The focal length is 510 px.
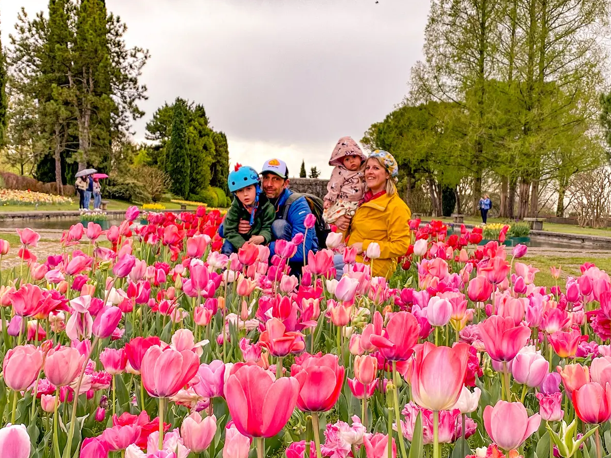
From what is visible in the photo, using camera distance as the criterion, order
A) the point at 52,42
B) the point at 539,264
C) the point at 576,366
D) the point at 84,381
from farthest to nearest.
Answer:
the point at 52,42, the point at 539,264, the point at 84,381, the point at 576,366

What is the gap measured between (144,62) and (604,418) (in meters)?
33.7

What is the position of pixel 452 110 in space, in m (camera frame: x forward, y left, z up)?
(23.86, -6.91, 5.55)

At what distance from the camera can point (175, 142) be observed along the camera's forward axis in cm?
3557

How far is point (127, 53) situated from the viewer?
30536 mm

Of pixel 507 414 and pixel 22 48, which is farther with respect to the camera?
pixel 22 48

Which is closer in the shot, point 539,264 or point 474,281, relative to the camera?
point 474,281

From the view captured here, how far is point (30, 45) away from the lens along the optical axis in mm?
28677

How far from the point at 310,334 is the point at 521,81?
80.5 ft

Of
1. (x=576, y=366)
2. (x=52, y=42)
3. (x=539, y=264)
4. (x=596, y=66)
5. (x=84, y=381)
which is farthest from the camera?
(x=52, y=42)

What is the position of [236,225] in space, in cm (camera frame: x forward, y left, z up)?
(415, 56, 3)

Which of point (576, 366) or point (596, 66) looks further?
point (596, 66)

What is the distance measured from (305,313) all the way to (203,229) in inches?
113

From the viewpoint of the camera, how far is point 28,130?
89.6 ft

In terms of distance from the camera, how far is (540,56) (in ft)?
74.3

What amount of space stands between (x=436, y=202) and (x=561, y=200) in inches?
307

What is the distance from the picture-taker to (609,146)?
35254mm

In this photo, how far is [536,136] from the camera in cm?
2127

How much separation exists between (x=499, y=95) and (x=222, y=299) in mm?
24168

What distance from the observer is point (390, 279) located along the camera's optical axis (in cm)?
397

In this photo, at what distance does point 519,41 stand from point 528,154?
5.27 metres

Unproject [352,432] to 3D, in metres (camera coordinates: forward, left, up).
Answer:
(0.97, -0.09, -0.39)

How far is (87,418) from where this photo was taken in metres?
1.38
